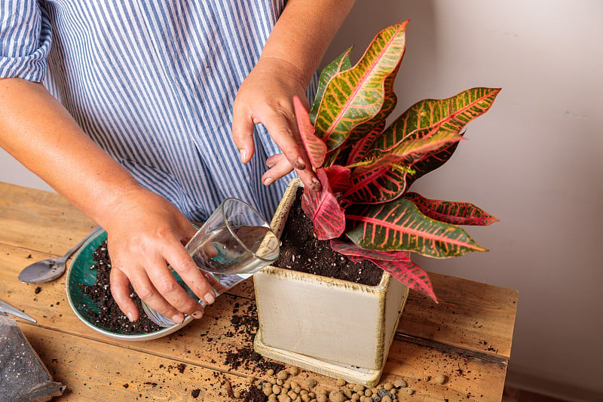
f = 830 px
Question: Give the true size of the clear glass of water at (227,250) along its longest axis. (in cm) Tell me briefly.
Answer: close to 15.0 cm

Question: What's the actual width across the clear glass of water at (227,250)? (in cm) Tell me briefly.
Answer: Approximately 7.0 cm.

Question: What's the distance from my viewpoint to the green ceramic dish? (in cm) Tell me briefly.
Answer: It's roughly 98.3 cm from the lens.

Question: Give the depth of the potted plant at (365,214) relative to the camera. (in cm) Tell me briefly.
Answer: Around 79.8 cm.

